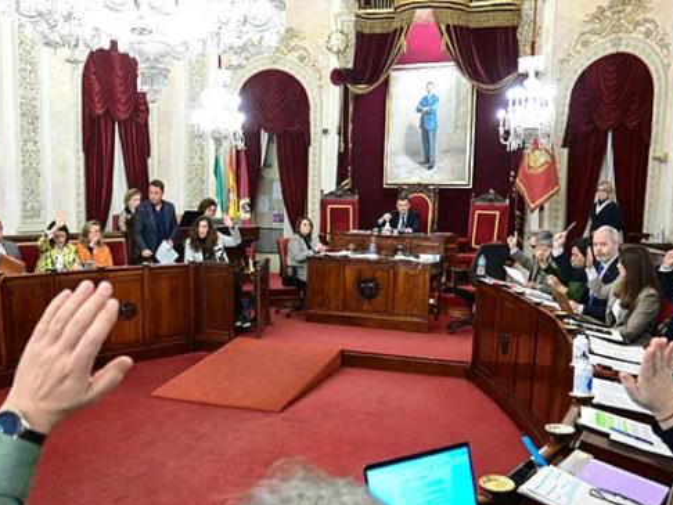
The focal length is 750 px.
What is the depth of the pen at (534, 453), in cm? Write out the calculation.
Edges: (522, 435), (543, 467)
True size across the view ~ 13.3 cm
Size in the image = sqrt((543 - 522)**2 + (467 - 435)**2) = 38 px
Distance = focal length * true size / size in the image = 750 * 13.3 / 38 = 262.5 cm
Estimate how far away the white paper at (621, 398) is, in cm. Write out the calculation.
Edges: (591, 400), (649, 411)
True size across the view ~ 26.1 cm
Size in the image = sqrt((649 - 591)**2 + (411 - 400)**2) = 59 px
Distance = focal length * true size / size in the image = 750 * 26.1 / 59 = 331.8 cm
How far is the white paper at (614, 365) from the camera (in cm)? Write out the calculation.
Edges: (589, 359), (639, 368)
True size across the view ~ 26.4 cm
Size in the image = sqrt((639 - 589)**2 + (368 - 359)**2) = 51 px
Distance = focal length * true size / size in the image = 750 * 26.4 / 51 = 388.2 cm
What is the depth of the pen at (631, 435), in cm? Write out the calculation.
Edges: (609, 429), (653, 442)
True size across the view ~ 17.3 cm
Size in the image = sqrt((653 - 609)**2 + (442 - 429)**2) = 46 px
Distance = focal length * true size / size in the image = 750 * 17.3 / 46 = 282.1 cm
